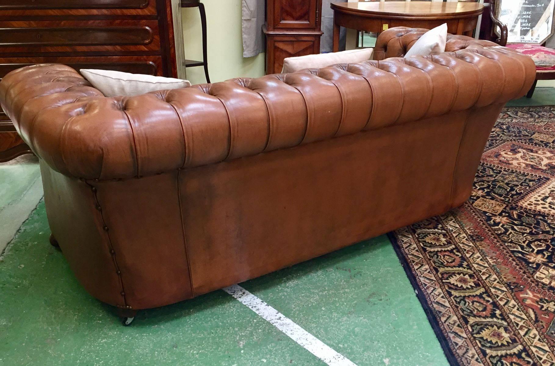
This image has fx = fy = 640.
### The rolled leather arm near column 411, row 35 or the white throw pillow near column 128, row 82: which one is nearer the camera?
the white throw pillow

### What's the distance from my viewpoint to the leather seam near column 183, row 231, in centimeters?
228.2 cm

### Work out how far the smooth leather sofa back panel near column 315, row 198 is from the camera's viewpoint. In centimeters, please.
250.8 cm

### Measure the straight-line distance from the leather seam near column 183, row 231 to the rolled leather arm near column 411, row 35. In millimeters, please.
1559 mm

